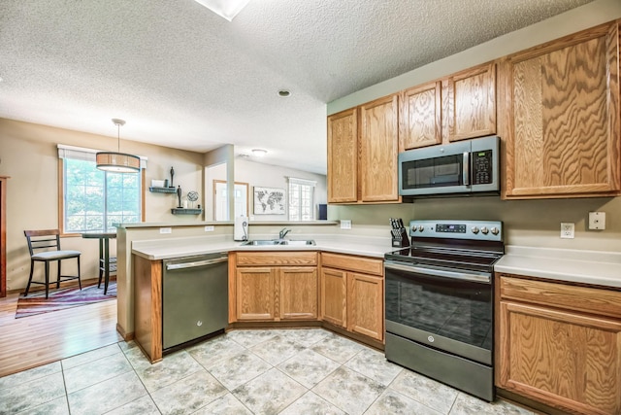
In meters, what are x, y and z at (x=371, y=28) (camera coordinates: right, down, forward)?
(0.45, -1.32, 1.97)

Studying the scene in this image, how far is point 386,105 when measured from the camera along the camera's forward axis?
2.53 meters

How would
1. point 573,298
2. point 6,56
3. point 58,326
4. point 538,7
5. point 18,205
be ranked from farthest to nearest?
1. point 18,205
2. point 58,326
3. point 6,56
4. point 538,7
5. point 573,298

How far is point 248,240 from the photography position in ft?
10.2

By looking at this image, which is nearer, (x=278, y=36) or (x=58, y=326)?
(x=278, y=36)

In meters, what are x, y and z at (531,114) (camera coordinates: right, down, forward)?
(1.50, -0.64, 1.82)

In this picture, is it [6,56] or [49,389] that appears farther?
[6,56]

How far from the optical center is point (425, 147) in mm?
2275

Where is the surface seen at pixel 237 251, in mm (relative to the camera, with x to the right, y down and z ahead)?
(-728, 434, 2646)

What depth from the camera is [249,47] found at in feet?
7.18

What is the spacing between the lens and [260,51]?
2244mm

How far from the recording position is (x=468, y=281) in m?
1.73

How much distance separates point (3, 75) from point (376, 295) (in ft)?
13.4

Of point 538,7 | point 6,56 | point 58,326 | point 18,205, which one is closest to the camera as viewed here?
point 538,7

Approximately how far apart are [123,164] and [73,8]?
217 cm

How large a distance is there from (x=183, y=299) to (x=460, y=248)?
237 cm

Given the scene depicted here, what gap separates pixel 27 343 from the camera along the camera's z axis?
246cm

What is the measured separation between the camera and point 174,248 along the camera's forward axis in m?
2.58

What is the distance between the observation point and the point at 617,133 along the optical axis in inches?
60.9

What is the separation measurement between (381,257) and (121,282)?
2528 millimetres

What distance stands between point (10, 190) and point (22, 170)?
0.32 meters

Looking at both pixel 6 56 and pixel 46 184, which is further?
pixel 46 184

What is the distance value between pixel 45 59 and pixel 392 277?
3499mm
